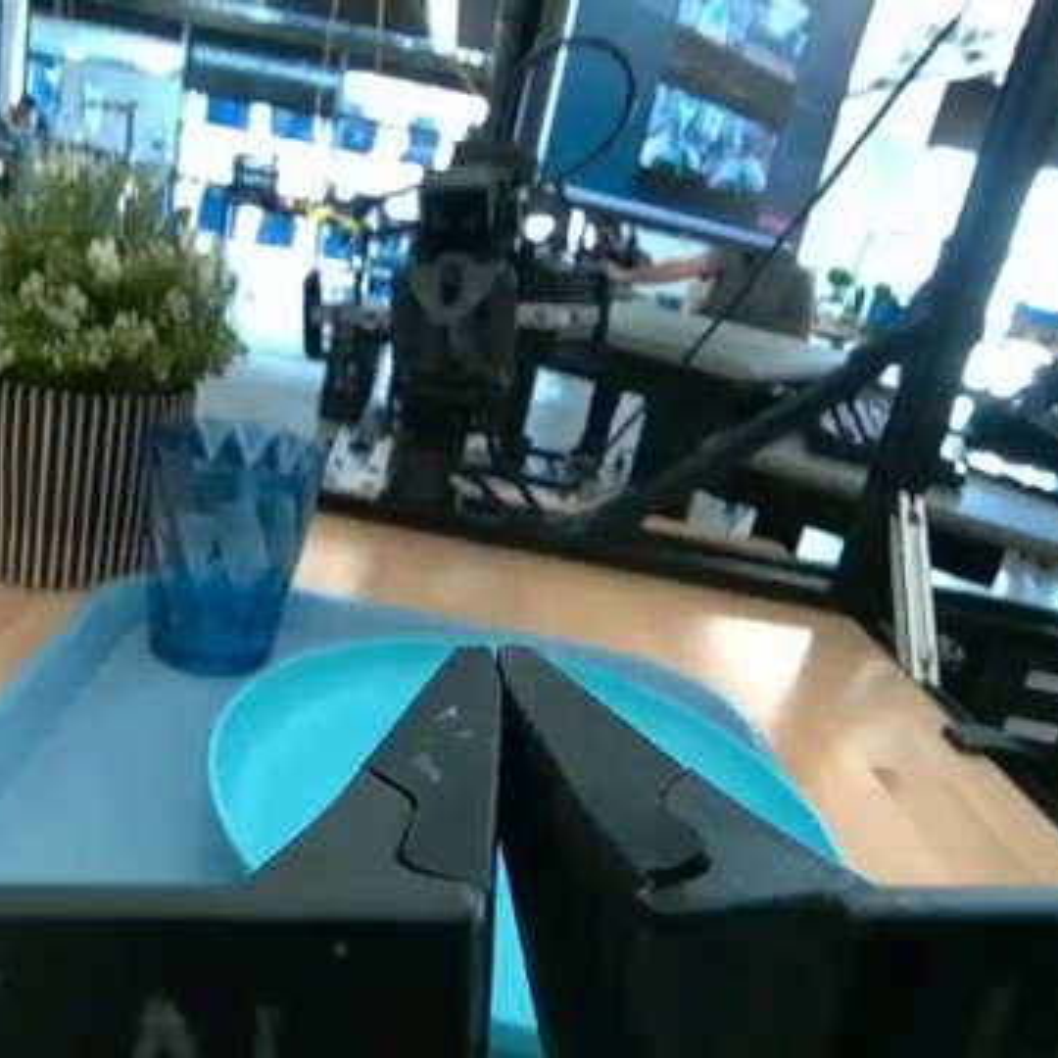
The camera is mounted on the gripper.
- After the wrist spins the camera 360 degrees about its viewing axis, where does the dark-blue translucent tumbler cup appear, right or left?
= left
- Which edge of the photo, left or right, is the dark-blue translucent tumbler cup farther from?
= right
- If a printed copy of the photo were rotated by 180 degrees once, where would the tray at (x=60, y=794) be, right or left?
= right
